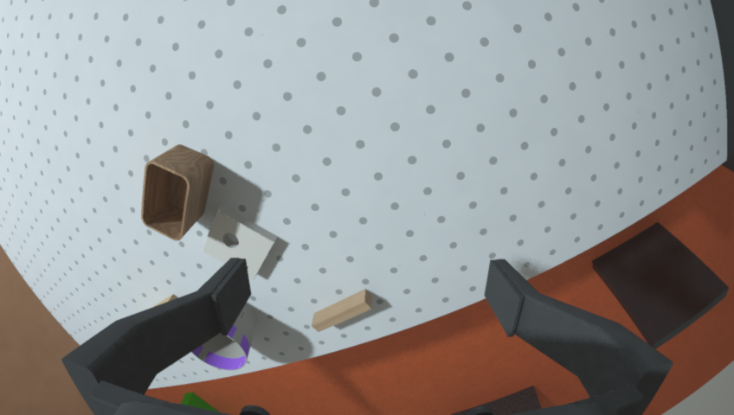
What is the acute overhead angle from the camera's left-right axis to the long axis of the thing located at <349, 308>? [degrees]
34

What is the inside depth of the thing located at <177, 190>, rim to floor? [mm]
43

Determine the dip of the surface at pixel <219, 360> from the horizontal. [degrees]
86

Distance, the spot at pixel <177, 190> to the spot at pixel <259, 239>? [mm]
95

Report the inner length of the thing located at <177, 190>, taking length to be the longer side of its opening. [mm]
62

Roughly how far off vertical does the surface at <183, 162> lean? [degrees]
0

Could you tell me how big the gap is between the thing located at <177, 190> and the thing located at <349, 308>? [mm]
155

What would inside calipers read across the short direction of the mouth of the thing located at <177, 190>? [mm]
41

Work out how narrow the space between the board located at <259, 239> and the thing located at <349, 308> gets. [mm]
75

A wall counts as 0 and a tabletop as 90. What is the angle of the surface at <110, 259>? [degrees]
90

